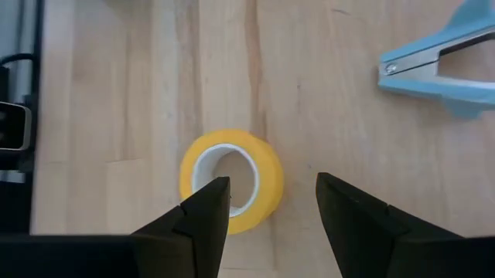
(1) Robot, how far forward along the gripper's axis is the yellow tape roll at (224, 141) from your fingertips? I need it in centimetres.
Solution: 4.5 centimetres.
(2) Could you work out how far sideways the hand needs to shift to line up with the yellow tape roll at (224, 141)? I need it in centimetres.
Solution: 2.5 centimetres left.
